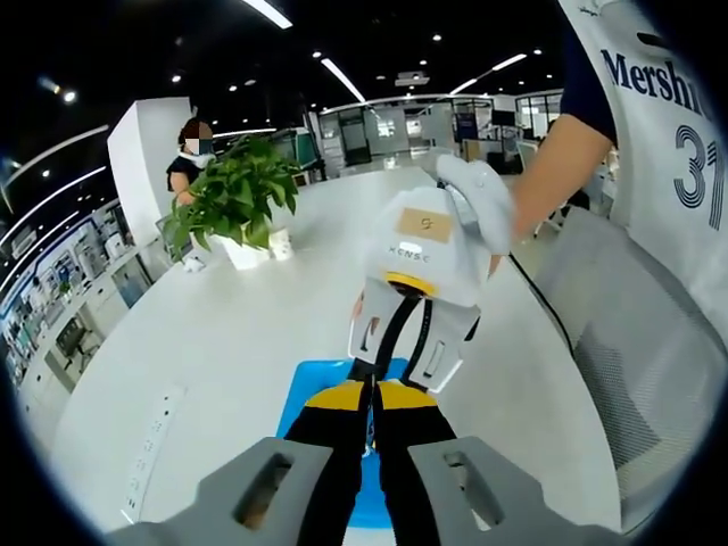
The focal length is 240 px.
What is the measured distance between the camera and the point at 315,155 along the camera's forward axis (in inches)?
64.91

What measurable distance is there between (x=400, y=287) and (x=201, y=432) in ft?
1.08

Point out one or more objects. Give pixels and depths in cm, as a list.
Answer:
- potted plant (233, 193): 43.5 cm

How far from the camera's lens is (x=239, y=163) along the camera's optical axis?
47.7 cm

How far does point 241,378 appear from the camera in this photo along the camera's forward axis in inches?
11.68

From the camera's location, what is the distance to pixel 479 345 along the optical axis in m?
0.28

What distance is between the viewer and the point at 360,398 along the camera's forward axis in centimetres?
9.8

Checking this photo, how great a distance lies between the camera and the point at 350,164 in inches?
215.18

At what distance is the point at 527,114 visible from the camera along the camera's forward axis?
12.371 ft

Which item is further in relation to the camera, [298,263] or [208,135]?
[208,135]

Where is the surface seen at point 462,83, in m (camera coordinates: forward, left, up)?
(4.004, -2.206, 4.530)

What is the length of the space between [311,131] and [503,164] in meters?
4.35

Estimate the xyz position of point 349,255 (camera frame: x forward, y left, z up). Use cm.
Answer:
(56.3, 4.5, 4.8)

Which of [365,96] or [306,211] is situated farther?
[365,96]

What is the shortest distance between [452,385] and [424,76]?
594.9 cm

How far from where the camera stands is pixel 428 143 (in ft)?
16.75

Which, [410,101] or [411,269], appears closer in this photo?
[411,269]

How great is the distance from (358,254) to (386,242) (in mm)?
457
